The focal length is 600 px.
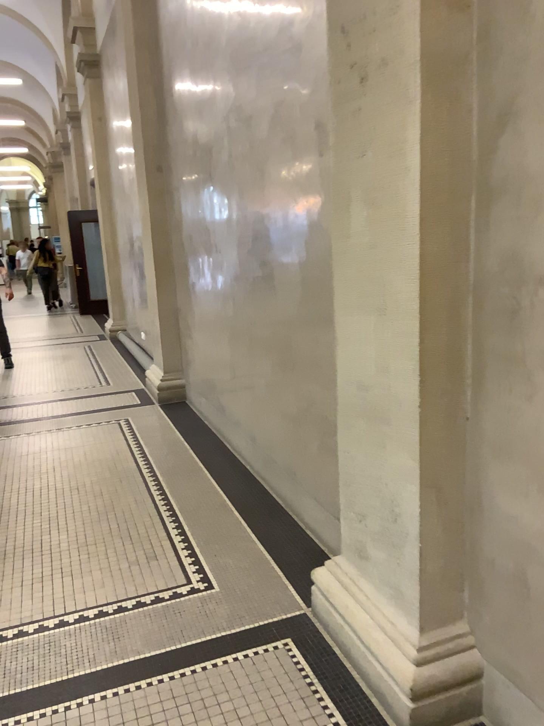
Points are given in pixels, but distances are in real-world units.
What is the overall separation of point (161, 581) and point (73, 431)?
2.51 metres

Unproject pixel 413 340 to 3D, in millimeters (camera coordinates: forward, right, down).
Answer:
(1743, 405, -59)

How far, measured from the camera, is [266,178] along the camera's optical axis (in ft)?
10.4

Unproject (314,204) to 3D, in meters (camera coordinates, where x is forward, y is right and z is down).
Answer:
(2.69, 0.18, -0.70)

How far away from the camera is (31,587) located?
2.78 meters

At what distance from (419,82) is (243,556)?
7.32 ft

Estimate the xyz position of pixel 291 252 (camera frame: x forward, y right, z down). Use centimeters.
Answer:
(298, 9, -53)

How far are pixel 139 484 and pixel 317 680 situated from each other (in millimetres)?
2054

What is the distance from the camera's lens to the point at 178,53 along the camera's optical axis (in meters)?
4.46

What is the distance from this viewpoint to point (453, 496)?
6.15 ft

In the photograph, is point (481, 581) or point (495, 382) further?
point (481, 581)

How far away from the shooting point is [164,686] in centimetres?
212

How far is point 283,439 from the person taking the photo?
11.1ft

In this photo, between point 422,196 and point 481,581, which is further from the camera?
point 481,581

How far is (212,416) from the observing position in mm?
4887

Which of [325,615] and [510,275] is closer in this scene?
[510,275]

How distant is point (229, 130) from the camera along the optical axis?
363 centimetres

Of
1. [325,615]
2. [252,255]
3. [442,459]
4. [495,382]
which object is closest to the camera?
[495,382]

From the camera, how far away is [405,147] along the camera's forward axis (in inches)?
65.6

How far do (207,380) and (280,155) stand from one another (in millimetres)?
2376

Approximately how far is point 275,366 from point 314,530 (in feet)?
2.98

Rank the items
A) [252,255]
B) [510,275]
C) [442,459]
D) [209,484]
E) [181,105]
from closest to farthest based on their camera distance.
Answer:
[510,275]
[442,459]
[252,255]
[209,484]
[181,105]

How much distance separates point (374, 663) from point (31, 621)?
1435 millimetres
